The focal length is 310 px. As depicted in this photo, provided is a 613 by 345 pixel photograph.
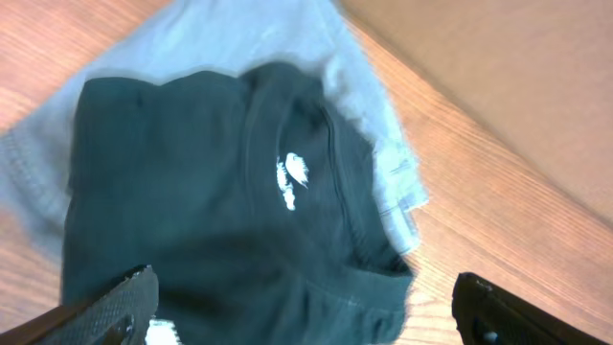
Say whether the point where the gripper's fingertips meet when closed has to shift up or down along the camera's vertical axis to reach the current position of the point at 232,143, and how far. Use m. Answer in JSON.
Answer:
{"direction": "up", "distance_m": 0.050}

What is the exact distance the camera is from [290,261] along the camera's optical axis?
16.8cm

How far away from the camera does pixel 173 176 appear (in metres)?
0.16

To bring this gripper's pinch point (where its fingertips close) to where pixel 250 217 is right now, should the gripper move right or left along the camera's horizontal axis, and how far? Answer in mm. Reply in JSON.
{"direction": "left", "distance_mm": 30}

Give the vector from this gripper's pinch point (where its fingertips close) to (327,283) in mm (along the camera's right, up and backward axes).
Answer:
(12, -28, -79)

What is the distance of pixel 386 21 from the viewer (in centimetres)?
37.1

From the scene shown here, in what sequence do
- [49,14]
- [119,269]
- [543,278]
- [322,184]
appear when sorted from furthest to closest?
[543,278]
[49,14]
[322,184]
[119,269]

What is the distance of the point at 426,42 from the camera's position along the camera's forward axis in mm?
370

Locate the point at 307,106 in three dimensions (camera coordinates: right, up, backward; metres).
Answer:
(0.000, 0.044, -0.208)

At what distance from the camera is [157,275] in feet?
0.48

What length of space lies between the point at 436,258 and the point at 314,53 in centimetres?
29.4

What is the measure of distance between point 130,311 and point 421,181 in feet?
1.22

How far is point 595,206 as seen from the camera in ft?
1.65

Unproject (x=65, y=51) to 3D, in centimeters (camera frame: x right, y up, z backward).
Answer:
(-21.4, 10.8, -27.2)

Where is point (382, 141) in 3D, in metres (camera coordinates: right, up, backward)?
(0.062, 0.026, -0.257)

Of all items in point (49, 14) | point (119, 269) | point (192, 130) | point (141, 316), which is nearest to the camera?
point (141, 316)

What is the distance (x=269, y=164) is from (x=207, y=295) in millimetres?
75

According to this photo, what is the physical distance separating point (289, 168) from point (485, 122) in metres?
0.38

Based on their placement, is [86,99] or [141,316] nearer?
[141,316]

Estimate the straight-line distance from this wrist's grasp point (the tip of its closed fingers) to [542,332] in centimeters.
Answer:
5.9

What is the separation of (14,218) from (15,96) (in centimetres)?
10.1

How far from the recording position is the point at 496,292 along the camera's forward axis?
0.08m

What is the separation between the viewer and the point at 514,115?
1.323 feet

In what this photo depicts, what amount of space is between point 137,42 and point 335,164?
9.13 inches

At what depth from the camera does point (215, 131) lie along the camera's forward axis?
17.2 cm
